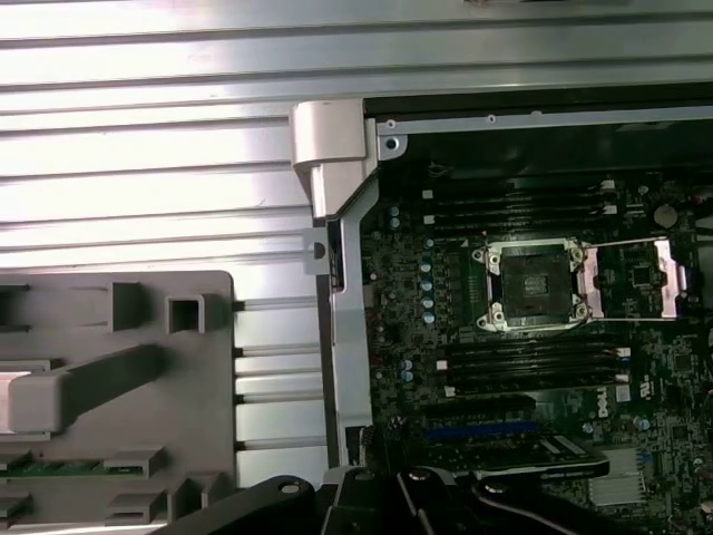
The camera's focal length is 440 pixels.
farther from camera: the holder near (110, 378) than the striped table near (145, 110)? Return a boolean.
False

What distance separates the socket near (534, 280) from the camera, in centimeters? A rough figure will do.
36 centimeters.

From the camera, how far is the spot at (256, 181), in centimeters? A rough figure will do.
38 centimeters.

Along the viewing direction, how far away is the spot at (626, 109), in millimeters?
217 millimeters.

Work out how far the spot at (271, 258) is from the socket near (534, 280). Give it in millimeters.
221 millimeters.

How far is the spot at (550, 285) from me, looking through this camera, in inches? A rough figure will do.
14 inches.

